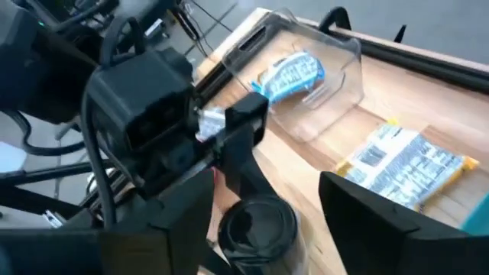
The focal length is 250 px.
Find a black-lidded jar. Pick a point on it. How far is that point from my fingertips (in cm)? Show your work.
Where the fingertips would meet: pixel (268, 181), depth: about 10.9 cm
Black-lidded jar: pixel (260, 239), depth: about 12.5 cm
Ahead = object depth - fingertip depth = 12.5 - 10.9 = 1.6 cm
Right of the fingertips: about -0.2 cm
Down from the fingertips: about 3.2 cm
Total distance = sqrt(ahead^2 + right^2 + down^2) = sqrt(1.6^2 + (-0.2)^2 + 3.2^2) = 3.6 cm
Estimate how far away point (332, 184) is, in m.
0.089
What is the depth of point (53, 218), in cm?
58.2
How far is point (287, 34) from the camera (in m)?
0.620
